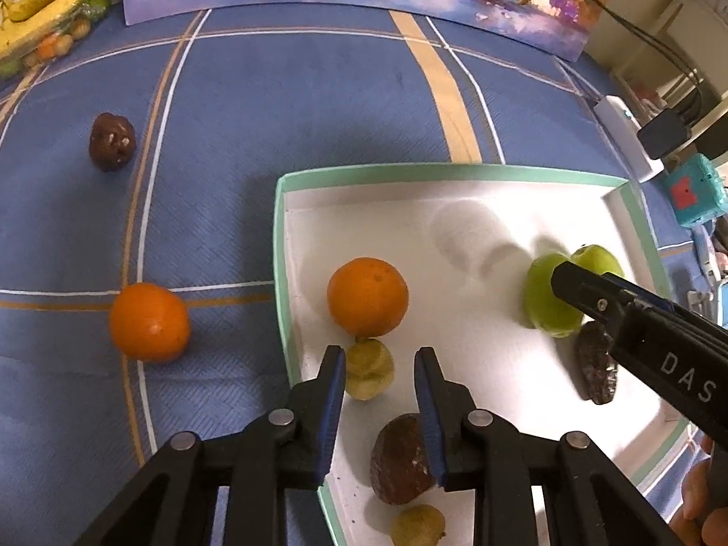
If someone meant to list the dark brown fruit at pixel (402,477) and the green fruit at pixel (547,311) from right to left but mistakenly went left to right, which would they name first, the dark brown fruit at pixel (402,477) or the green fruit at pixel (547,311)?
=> the dark brown fruit
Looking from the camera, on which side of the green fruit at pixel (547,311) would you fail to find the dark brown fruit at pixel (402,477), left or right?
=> right
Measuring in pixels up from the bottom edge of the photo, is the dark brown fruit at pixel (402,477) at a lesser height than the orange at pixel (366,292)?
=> yes
